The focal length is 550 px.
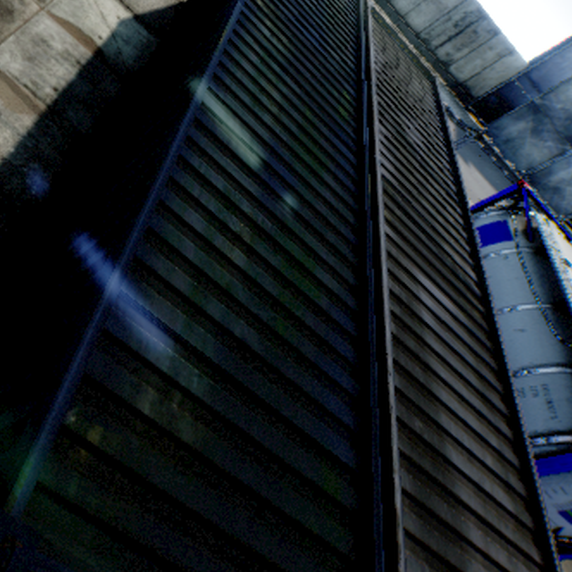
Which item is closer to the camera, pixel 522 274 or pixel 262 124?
pixel 262 124

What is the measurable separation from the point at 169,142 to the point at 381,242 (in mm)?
2945

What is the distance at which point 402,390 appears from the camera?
5482 millimetres

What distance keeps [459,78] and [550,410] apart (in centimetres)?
2308

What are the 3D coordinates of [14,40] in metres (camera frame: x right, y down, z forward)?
(-4.01, -3.63, 7.16)

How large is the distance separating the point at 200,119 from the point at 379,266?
2.49 m

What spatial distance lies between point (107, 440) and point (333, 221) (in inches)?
144

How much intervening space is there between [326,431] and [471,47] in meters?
28.7

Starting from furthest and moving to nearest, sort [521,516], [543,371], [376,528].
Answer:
[543,371] → [521,516] → [376,528]

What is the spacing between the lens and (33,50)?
738 centimetres

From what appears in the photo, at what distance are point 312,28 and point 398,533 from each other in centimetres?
695

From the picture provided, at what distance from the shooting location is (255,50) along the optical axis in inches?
248

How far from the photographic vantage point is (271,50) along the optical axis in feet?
21.8

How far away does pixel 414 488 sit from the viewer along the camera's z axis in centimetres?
494

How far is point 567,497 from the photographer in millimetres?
10945

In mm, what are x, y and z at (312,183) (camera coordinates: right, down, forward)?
(253, -1118, 5908)

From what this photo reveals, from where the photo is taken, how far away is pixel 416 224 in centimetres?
779

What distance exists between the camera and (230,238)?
14.4ft

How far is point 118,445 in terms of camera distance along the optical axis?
2.89 metres

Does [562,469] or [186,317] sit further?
[562,469]

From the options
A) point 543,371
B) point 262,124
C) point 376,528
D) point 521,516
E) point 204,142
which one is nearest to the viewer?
point 376,528

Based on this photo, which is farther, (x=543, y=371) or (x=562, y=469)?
(x=543, y=371)

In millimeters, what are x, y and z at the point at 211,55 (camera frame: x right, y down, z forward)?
(-749, -2327, 5233)
